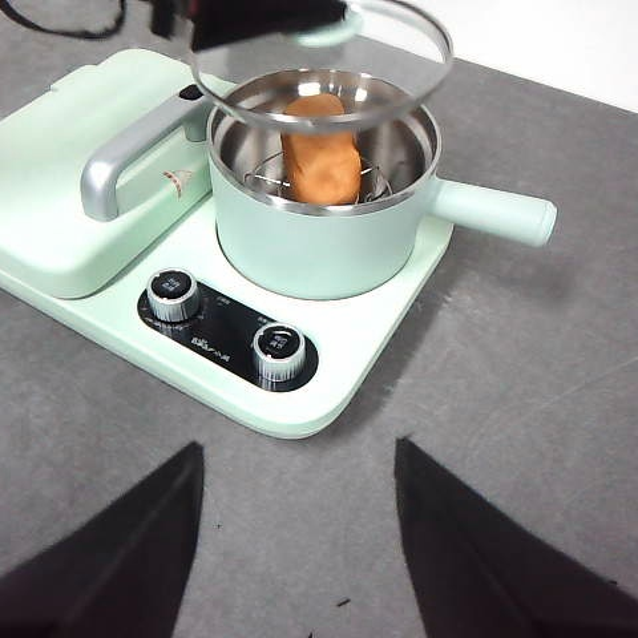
**quick one: wrist camera frame, up or down for the fingers to point at the orange-brown potato @ (320, 148)**
Should be up.

**Which direction and how far sideways to align the fingertips with the orange-brown potato @ (320, 148)?**
Just about 15 mm to the right.

**Is the orange-brown potato @ (320, 148) beyond where the jaws end up after a 600 mm advance along their pointing direction? Answer yes or no.**
no

